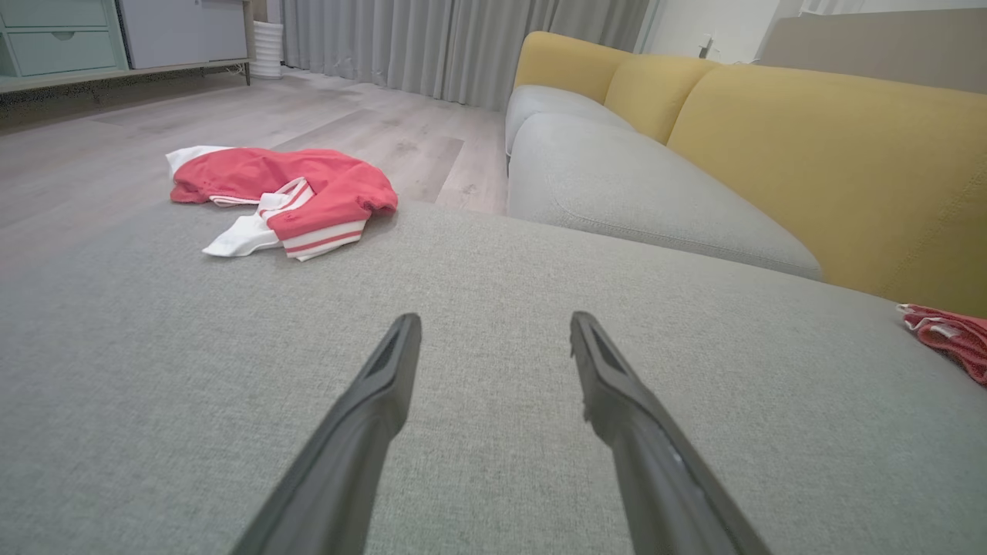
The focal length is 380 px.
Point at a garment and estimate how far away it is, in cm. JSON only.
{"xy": [330, 190], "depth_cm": 33.3}
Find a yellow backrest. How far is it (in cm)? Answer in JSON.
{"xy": [851, 153], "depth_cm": 72.3}
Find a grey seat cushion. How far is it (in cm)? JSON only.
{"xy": [601, 182], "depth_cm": 73.1}
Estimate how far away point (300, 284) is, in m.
0.266
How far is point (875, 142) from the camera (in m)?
0.677
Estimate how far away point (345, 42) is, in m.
3.244
